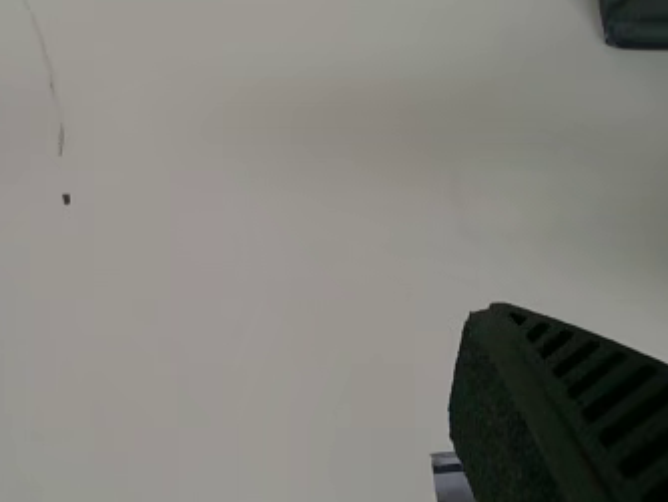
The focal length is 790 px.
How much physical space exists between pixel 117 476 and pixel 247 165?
0.187m

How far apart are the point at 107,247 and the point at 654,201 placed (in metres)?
0.342

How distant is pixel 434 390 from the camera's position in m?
0.441

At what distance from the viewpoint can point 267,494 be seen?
1.304ft

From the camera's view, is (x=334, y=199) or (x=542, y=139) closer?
(x=334, y=199)

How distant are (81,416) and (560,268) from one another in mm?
291

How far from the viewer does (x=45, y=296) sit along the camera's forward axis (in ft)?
1.297

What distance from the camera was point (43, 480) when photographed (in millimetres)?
368

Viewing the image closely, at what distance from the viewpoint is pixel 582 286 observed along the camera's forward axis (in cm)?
48.9

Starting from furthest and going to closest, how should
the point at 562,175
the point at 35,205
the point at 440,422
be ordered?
the point at 562,175 → the point at 440,422 → the point at 35,205

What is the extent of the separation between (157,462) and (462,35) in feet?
1.082

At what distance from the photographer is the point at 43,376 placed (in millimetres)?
383

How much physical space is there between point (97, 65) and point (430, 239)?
0.721 ft

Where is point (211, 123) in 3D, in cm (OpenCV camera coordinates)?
(-7.2, -7.4, 45.3)

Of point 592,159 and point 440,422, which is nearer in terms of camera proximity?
point 440,422

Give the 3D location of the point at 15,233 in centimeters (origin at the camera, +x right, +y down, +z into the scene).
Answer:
(-17.1, -0.9, 40.0)

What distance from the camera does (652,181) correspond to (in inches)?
20.80

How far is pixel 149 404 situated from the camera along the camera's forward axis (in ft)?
1.292

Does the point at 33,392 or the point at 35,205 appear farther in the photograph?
the point at 35,205

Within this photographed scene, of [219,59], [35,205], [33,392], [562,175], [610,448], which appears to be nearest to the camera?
[610,448]

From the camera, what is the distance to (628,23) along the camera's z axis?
544 mm

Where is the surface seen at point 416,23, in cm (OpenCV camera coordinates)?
(5.1, -14.7, 51.6)

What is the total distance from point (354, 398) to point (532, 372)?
0.333 m
